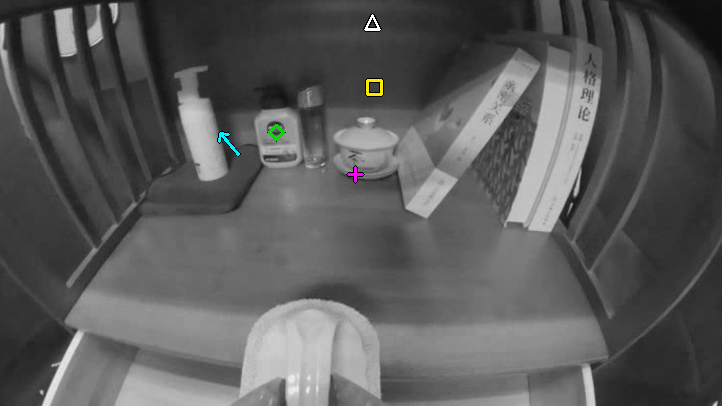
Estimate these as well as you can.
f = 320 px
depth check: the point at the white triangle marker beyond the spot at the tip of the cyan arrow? No
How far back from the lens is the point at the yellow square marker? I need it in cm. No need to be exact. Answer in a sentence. Its depth is about 41 centimetres.
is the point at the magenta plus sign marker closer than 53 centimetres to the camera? Yes
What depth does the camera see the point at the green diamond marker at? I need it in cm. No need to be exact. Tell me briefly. 41 centimetres.
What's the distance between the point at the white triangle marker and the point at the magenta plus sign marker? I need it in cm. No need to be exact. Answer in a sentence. I'd say 24 centimetres.
